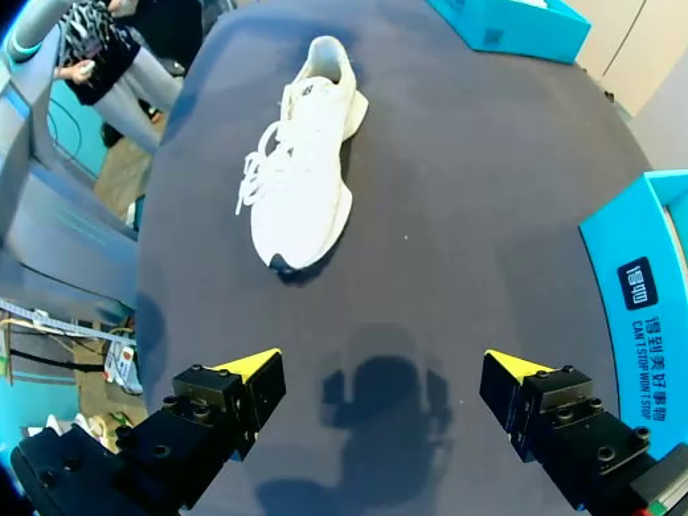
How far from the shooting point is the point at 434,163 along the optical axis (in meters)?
0.33

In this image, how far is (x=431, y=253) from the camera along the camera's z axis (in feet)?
0.97

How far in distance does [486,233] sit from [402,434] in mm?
245

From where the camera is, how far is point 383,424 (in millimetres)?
249

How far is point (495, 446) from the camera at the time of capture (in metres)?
0.22

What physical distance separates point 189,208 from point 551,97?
65.1cm

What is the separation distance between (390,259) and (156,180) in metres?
0.42

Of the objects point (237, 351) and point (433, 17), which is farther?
point (433, 17)

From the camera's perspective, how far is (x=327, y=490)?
0.23 m

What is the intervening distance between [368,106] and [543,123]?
0.29 meters

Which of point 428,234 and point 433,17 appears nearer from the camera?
point 428,234

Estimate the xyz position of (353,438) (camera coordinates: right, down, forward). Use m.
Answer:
(0.004, 0.189, 0.248)

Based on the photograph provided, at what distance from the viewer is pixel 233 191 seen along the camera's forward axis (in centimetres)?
35.7

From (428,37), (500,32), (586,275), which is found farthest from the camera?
(428,37)

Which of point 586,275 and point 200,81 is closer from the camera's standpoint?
point 586,275

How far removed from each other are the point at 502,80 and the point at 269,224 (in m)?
0.47

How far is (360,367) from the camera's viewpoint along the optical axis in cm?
27.1

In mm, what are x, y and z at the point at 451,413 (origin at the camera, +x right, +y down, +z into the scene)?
(107, 164, 242)

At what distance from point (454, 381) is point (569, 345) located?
0.502 ft

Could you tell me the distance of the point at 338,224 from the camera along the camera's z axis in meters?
0.29

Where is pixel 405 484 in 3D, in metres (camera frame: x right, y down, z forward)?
(0.056, 0.248, 0.223)

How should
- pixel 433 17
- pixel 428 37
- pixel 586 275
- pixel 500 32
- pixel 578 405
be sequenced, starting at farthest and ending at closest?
pixel 433 17, pixel 428 37, pixel 500 32, pixel 586 275, pixel 578 405

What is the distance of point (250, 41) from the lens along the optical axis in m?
0.51
